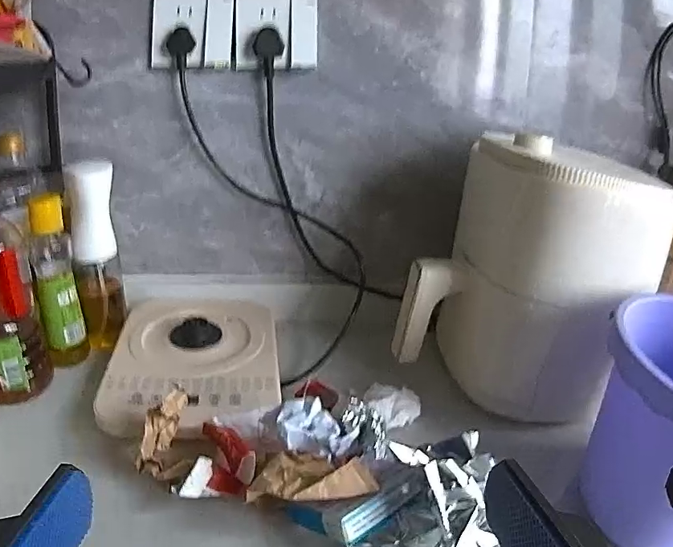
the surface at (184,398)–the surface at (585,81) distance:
0.600 m
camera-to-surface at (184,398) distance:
0.389 m
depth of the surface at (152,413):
0.356 m
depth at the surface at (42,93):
0.450 m
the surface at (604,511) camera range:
0.323 m
